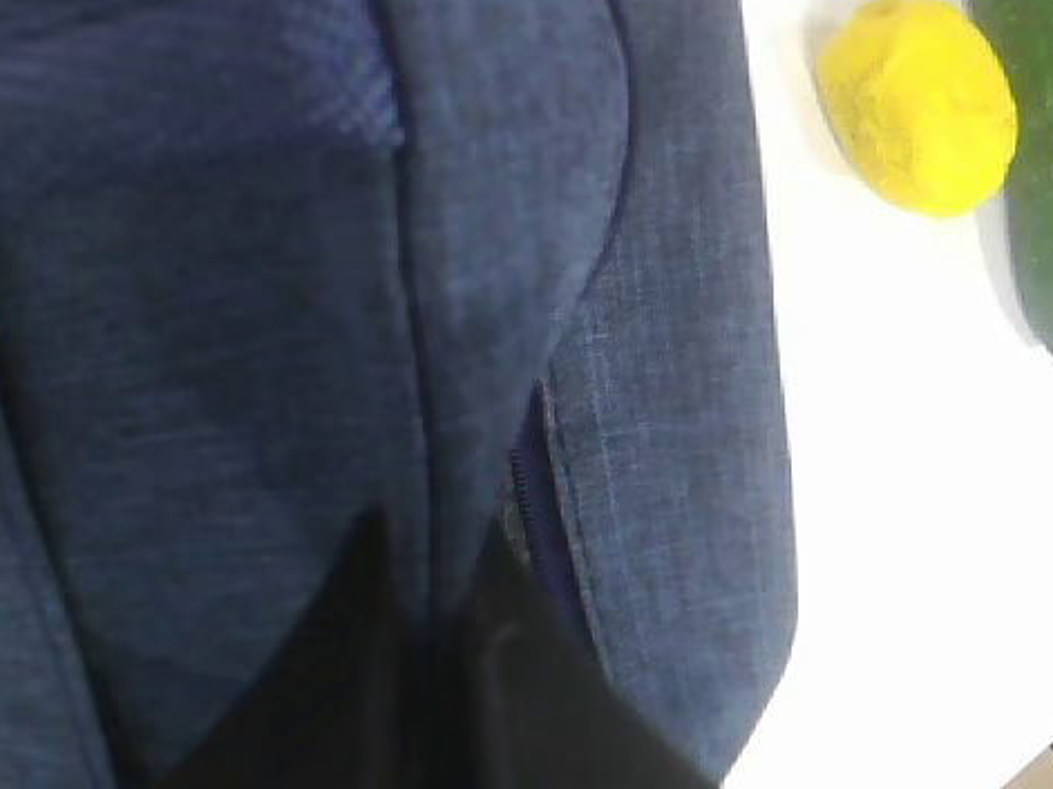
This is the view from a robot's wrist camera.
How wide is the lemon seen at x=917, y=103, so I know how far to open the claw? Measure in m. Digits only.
0.065

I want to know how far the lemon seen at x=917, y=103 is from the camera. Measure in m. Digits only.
0.302

